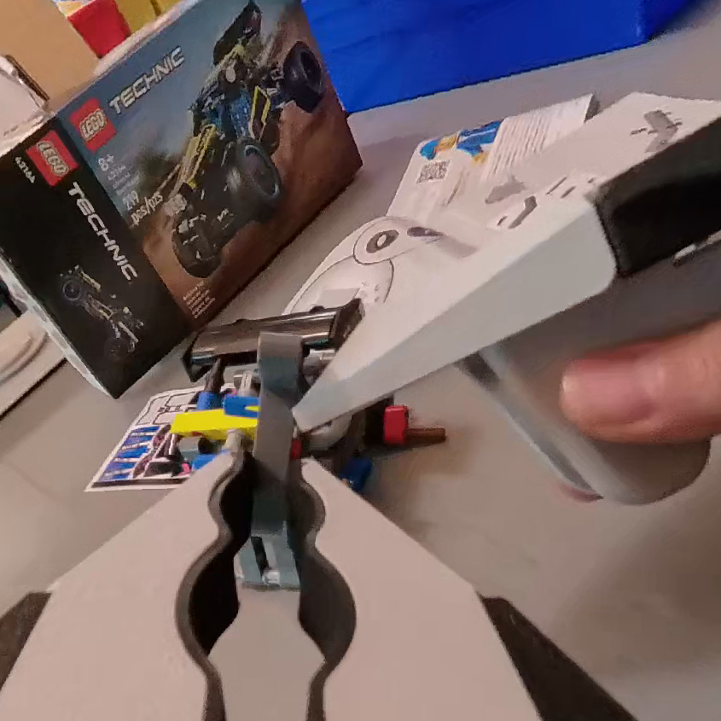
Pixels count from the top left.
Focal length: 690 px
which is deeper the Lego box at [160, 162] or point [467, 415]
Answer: the Lego box at [160, 162]
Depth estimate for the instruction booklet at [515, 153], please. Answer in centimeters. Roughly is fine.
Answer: 46 centimeters
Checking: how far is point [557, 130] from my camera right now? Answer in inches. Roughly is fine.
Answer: 18 inches
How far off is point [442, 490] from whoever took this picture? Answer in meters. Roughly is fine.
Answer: 0.25 meters
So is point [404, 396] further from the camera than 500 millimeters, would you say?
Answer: no
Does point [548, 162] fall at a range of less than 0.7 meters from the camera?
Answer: yes
